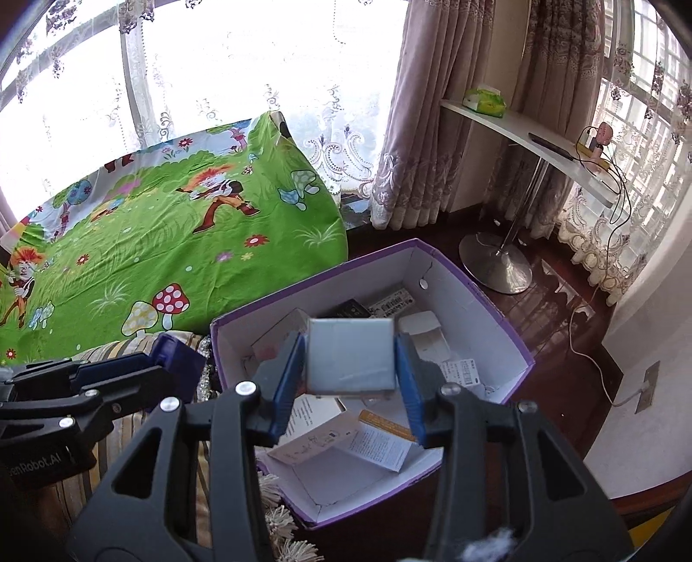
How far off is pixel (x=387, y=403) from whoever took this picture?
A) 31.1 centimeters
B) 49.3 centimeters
A)
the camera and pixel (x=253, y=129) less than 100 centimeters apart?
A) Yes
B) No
A)
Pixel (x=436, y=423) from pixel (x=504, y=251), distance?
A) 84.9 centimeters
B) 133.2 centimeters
B)
